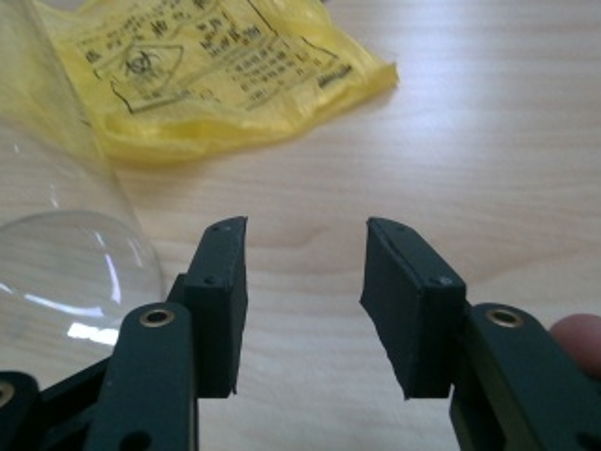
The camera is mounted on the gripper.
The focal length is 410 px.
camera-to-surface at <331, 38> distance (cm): 28
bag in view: Y.
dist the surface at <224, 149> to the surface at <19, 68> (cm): 23
